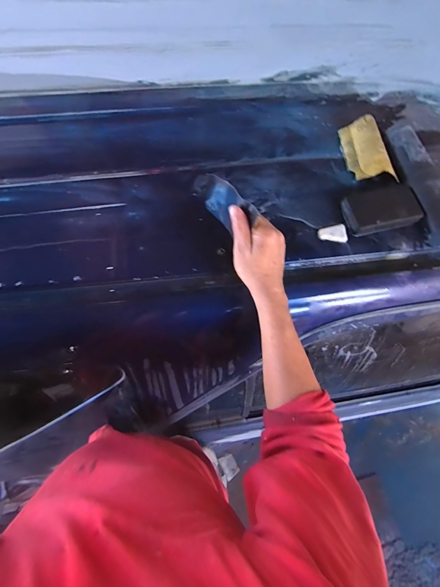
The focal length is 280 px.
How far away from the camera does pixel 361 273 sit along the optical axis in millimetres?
502

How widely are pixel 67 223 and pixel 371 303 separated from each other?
55.3 centimetres

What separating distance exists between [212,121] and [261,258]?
1.258 feet

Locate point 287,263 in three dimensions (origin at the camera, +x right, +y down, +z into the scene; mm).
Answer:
(119, -54, 493)

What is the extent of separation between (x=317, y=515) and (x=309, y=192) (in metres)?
0.495

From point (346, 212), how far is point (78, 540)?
57.9cm

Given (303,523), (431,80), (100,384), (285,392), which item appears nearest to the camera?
(303,523)

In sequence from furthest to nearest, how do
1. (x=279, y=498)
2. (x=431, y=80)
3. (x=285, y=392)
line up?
(x=431, y=80)
(x=285, y=392)
(x=279, y=498)

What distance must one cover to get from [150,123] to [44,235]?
0.315 meters

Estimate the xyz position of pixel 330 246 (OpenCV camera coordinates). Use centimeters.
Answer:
(20.0, -8.6, 50.5)

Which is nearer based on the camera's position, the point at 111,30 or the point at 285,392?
the point at 285,392

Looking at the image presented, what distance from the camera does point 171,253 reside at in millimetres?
475

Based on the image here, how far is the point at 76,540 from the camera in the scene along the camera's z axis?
0.219 meters

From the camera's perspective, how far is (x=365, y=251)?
51.0 cm

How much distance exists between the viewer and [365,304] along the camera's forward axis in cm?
49.9

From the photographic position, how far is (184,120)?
582 millimetres

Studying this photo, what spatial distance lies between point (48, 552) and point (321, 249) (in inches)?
20.16

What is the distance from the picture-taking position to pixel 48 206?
1.591 feet

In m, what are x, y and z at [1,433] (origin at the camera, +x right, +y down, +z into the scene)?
(-0.713, 0.456, 0.905)

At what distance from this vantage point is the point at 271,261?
1.262 feet

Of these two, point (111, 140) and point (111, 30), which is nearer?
point (111, 140)

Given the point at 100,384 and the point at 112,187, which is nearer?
the point at 112,187

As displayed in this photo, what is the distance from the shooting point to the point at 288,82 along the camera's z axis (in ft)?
2.176
